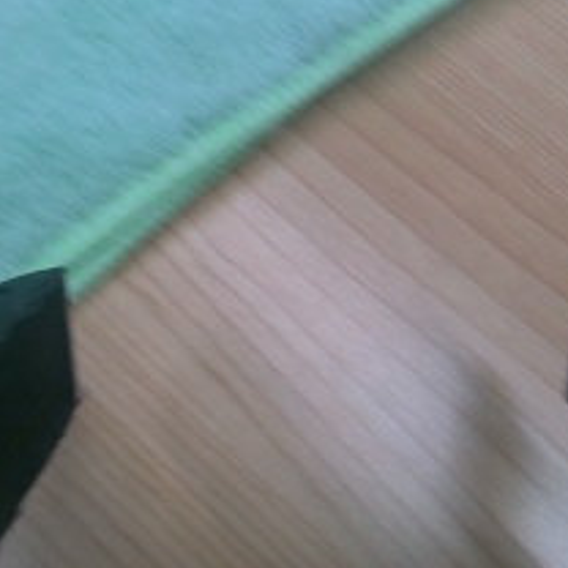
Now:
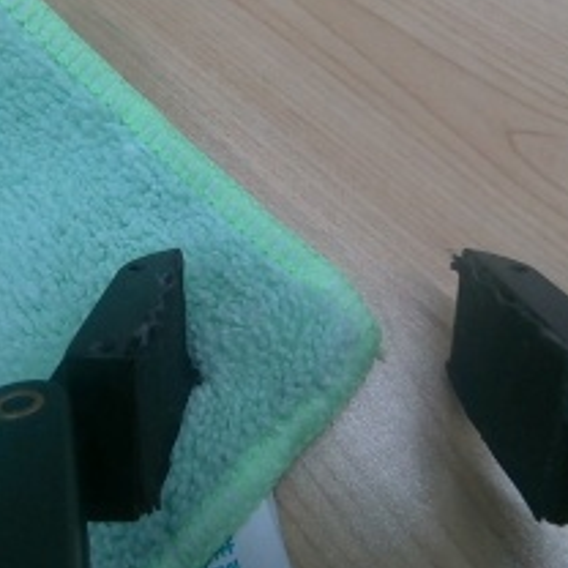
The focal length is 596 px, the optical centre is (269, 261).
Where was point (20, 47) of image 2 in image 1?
out of view
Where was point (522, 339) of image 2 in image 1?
on the gripper
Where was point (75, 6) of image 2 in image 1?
out of view
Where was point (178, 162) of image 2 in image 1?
out of view
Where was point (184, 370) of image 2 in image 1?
on the gripper
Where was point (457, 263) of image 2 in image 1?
on the gripper
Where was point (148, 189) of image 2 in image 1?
out of view
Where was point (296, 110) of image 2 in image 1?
out of view
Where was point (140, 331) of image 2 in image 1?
on the gripper
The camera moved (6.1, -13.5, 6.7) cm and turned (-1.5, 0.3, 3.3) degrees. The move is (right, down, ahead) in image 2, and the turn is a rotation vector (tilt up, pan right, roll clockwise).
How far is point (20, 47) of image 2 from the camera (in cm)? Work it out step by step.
Same point in image 1: out of view, so can't triangulate
Depth ~ 11.9 cm
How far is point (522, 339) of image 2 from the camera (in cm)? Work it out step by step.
Same point in image 1: it moves with the camera, so can't triangulate
Depth ~ 7.3 cm
